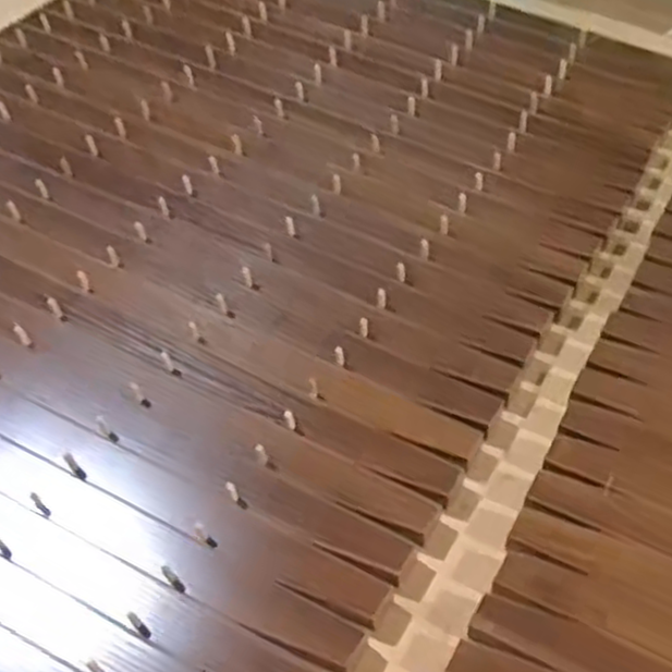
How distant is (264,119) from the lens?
0.921 m

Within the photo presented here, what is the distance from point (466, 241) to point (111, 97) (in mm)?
453

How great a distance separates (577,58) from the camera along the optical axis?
97.3cm

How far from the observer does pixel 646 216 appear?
83.8cm

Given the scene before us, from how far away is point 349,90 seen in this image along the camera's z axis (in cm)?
94.9

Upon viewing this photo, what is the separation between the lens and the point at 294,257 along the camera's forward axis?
2.593ft

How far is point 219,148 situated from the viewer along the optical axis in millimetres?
891

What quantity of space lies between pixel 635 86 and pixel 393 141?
1.009 feet

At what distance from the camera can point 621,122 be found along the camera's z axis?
3.044 ft

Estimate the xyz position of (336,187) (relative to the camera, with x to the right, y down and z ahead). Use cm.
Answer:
(0.5, -14.8, 84.4)

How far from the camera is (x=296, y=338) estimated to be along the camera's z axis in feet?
2.484

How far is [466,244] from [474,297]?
2.13 inches

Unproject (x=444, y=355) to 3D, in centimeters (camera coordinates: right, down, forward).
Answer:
(11.5, 2.2, 80.7)

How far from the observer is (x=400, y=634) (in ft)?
1.823

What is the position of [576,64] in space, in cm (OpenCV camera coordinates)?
(29.4, -32.2, 96.4)
